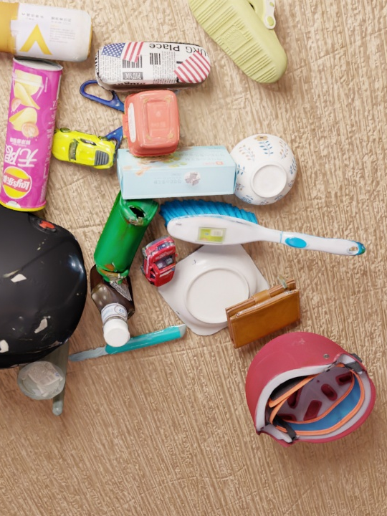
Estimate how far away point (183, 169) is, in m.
0.965
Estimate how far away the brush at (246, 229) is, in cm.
104.0
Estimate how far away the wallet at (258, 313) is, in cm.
112.9
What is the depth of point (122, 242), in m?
0.979
